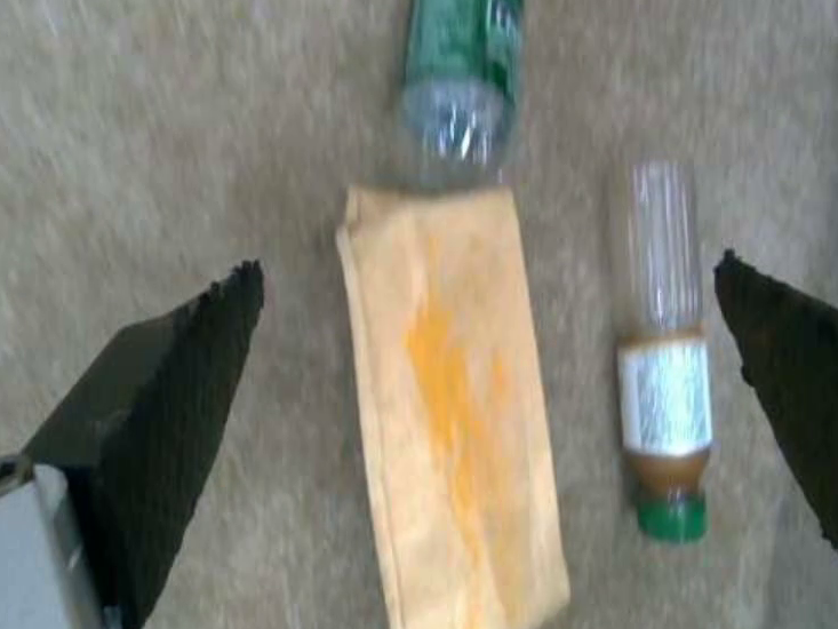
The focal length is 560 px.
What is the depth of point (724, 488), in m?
0.399
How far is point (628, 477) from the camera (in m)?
0.358
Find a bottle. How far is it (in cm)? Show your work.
Pixel: (460, 96)
Endpoints: (409, 24), (521, 35)
Apparent span = √((521 - 409)² + (35 - 24)²) = 113 px
Real span ≈ 5.4 cm
Depth = focal length × real span / apparent span = 560 × 5.4 / 113 = 26.8 cm
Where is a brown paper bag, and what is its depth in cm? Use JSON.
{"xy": [453, 411], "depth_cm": 22.5}
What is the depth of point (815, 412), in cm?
9.4
